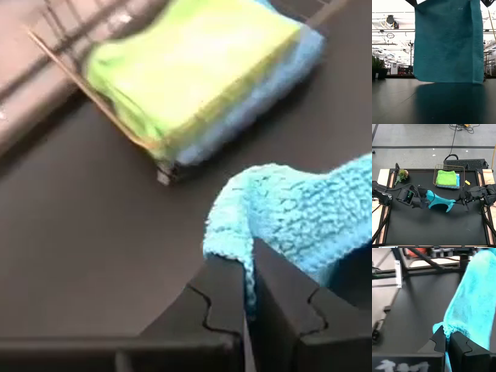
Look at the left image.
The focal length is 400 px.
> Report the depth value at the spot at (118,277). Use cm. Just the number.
38.5
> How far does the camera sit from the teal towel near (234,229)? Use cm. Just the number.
10.5
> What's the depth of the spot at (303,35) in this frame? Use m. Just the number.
0.417
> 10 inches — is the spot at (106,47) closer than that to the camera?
no
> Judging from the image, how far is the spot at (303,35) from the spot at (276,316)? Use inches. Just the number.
16.1
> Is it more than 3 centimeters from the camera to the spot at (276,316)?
yes
